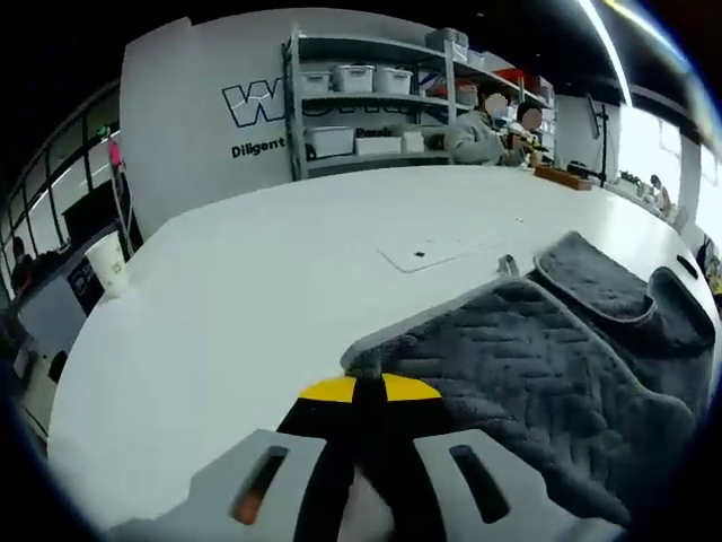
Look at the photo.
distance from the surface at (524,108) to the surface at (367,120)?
1.63 metres.

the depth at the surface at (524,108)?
1.29 metres.

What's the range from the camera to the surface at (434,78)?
2.23 metres.

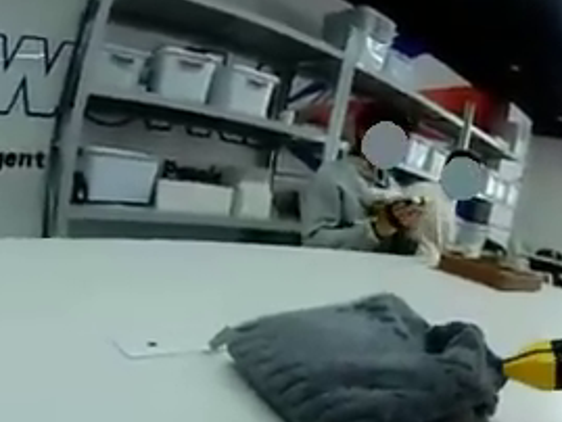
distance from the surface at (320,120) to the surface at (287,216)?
0.79 metres.

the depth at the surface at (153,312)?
0.49 metres.

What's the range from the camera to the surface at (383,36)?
2.95 metres.

